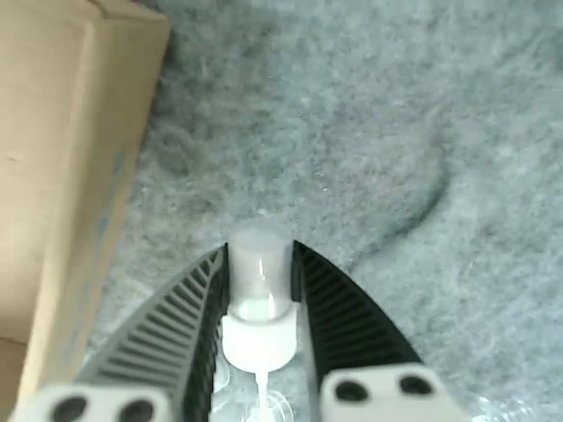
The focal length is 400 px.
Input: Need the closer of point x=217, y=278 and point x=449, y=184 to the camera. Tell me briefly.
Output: Point x=217, y=278 is closer.
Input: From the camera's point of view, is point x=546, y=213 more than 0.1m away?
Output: yes
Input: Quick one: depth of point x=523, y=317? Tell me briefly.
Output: Somewhere near 0.169m.
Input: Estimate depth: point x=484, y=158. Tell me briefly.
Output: 0.136m from the camera.
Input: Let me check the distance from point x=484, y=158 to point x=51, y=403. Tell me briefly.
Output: About 0.139m, straight-line.
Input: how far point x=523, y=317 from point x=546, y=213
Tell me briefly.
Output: I'd say 0.050m.
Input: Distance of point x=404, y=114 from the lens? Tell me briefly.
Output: Looks like 0.130m.
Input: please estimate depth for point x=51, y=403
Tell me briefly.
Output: I'd say 0.071m.
